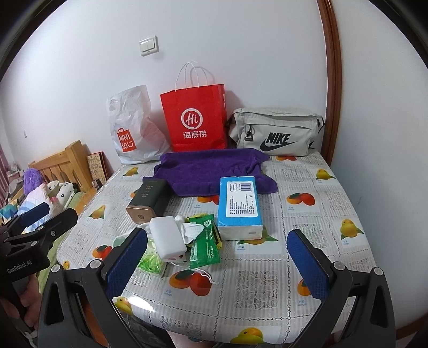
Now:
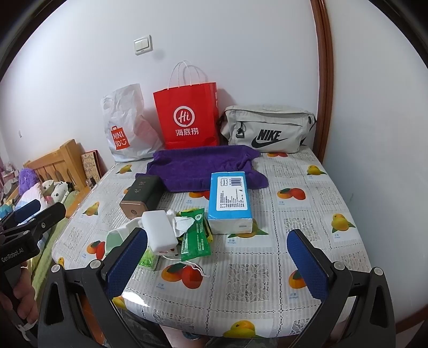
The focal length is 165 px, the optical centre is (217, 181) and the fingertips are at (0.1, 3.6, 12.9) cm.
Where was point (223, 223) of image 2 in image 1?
[233, 230]
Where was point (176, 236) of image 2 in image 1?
[185, 243]
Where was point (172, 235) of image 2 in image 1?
[181, 242]
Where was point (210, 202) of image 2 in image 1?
[219, 208]
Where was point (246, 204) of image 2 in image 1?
[256, 210]
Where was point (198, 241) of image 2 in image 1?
[208, 248]
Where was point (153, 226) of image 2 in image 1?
[161, 233]
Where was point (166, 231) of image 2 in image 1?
[175, 238]
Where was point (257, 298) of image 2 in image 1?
[265, 306]
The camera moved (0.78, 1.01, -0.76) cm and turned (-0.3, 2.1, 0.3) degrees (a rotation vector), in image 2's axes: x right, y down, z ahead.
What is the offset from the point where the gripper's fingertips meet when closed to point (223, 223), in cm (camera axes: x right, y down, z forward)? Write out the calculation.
In image 1: (233, 230)
Lens distortion: small
Corrected for the turn = (233, 230) rotated by (0.3, -2.1, -0.3) degrees = (227, 229)
Shift in y = 229 - 223 = 6 px, too small to triangulate
Depth by eye ≈ 32.8 cm
Right of the camera ≈ 1.2 cm
Down from the camera ≈ 8.5 cm
Offset = (right, down, depth) - fingertips = (1.2, 8.5, 32.8) - (0.1, 3.6, 12.9) = (1.1, 4.9, 19.9) cm
Would the fingertips close on that exact spot? no
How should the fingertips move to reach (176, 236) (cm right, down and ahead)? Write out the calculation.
In image 1: (185, 243)
Lens distortion: small
Corrected for the turn = (185, 243) rotated by (0.3, -2.1, -0.3) degrees = (179, 243)
Shift in y = 243 - 236 = 7 px, too small to triangulate
Depth by eye ≈ 30.5 cm
Right of the camera ≈ -8.1 cm
Down from the camera ≈ 10.7 cm
Offset = (right, down, depth) - fingertips = (-8.1, 10.7, 30.5) - (0.1, 3.6, 12.9) = (-8.2, 7.1, 17.6) cm
Would the fingertips close on that exact spot? no
